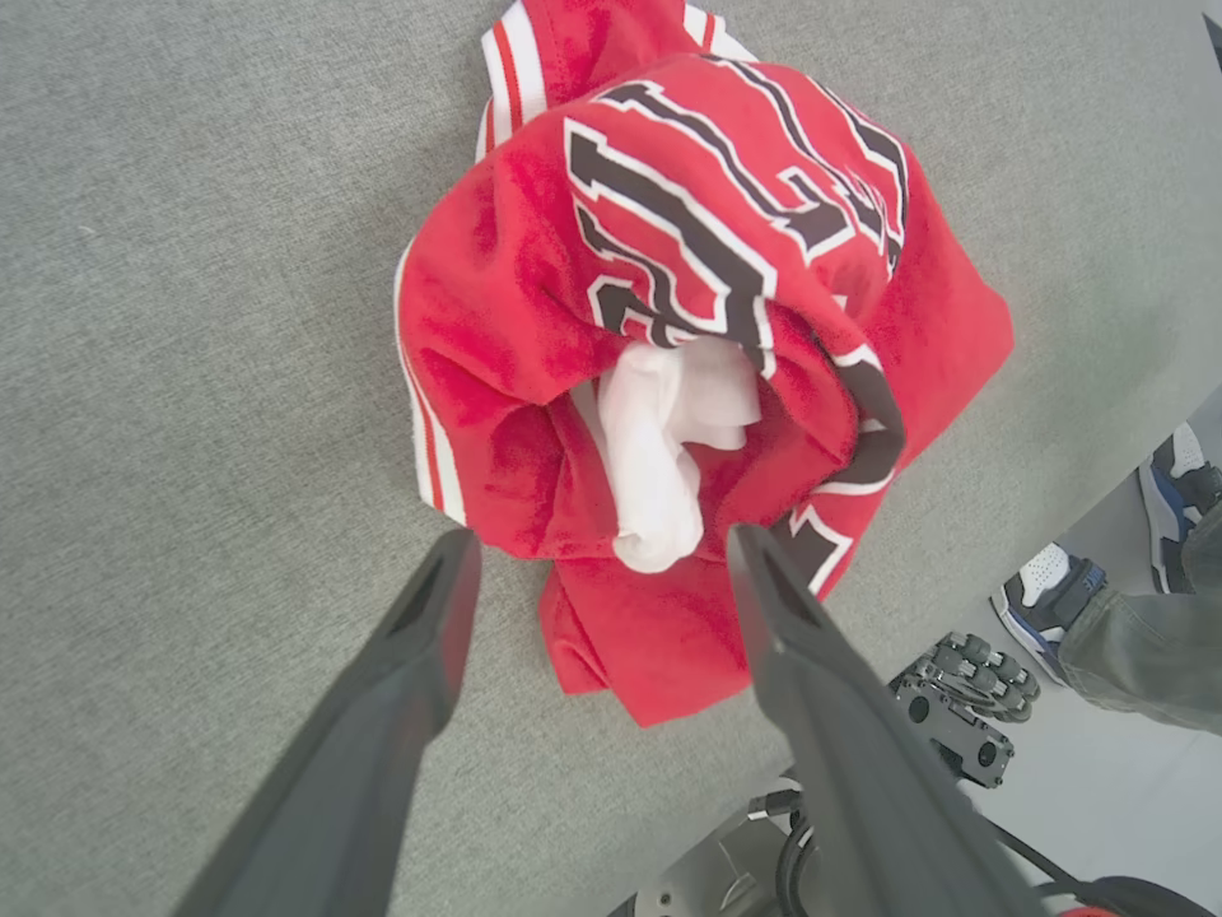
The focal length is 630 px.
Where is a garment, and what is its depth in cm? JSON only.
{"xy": [488, 382], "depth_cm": 14.8}
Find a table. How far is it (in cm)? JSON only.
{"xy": [57, 382], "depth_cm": 16.3}
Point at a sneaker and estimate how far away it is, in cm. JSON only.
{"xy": [1045, 582], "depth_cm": 75.7}
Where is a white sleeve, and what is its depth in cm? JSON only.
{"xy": [667, 433], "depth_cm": 14.5}
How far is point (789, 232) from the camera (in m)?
0.119
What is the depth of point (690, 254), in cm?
12.0
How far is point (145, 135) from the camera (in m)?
0.170
